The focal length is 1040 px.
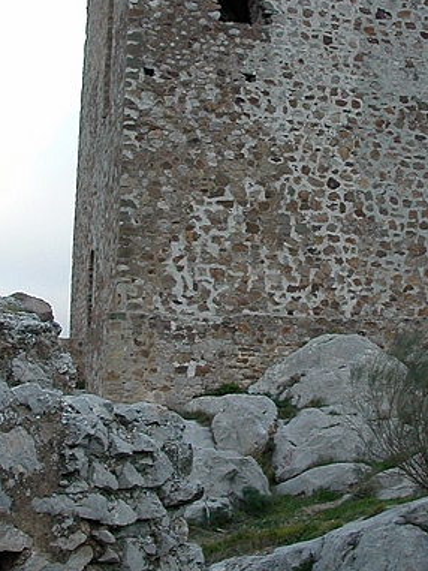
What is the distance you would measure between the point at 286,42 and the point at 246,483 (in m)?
6.20

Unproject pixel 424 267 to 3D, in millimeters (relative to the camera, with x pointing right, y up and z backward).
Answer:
(2719, 231, -13358)

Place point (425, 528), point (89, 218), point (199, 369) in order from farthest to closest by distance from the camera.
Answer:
point (89, 218)
point (199, 369)
point (425, 528)

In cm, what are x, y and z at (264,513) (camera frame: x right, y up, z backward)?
(44, -198, -916)

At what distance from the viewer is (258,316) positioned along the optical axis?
40.8ft

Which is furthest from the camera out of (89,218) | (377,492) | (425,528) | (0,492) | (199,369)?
(89,218)

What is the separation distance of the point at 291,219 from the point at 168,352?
90.2 inches

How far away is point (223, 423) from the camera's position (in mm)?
10825

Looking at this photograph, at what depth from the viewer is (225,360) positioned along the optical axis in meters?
12.2

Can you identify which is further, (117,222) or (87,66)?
(87,66)

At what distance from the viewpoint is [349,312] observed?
507 inches

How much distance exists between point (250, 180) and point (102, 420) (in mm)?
8348

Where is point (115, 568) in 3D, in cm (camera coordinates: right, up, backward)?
(-41, -119, -444)

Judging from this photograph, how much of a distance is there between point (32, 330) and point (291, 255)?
7.94 m

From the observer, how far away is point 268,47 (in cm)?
1310

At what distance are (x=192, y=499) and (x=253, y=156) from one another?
8.36 meters

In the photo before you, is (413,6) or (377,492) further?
(413,6)

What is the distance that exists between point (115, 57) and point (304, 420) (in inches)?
221

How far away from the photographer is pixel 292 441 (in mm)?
10424

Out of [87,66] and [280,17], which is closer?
[280,17]

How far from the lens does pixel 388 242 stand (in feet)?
43.5

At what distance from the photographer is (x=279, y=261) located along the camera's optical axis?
41.4 ft

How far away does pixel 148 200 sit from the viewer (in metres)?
12.3
